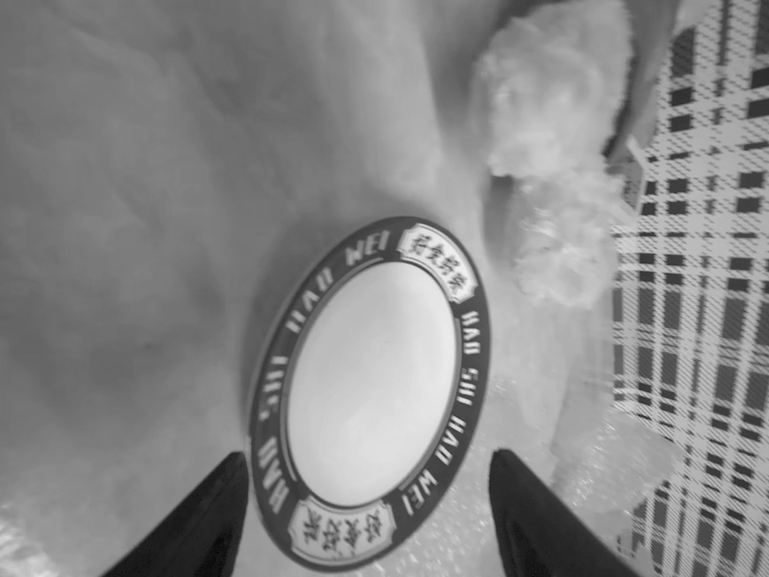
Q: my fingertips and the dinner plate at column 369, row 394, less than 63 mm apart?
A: no
